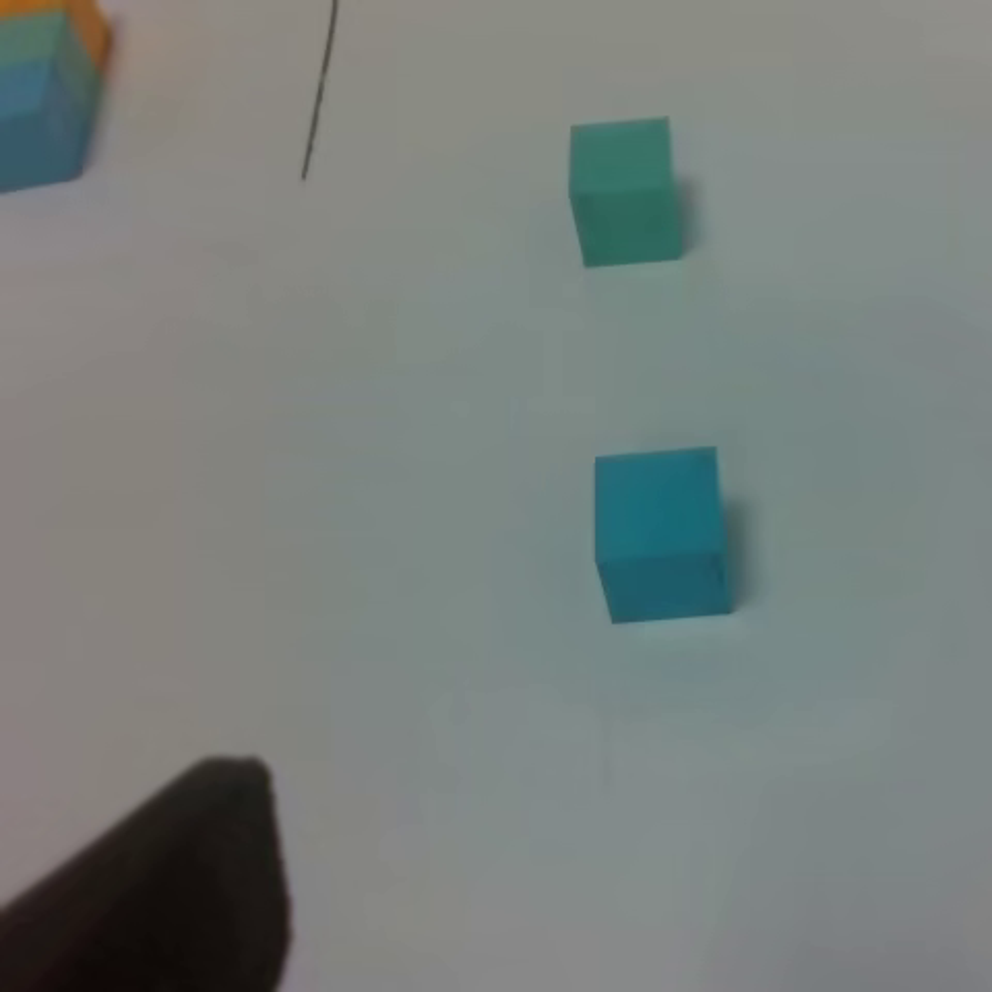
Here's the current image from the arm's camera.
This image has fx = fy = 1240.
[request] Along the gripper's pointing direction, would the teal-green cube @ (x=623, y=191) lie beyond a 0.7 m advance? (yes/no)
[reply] no
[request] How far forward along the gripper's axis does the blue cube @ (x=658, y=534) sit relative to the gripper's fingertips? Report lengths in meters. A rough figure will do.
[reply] 0.25
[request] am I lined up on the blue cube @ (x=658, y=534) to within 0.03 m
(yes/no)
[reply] no
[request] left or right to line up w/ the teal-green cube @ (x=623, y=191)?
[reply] left
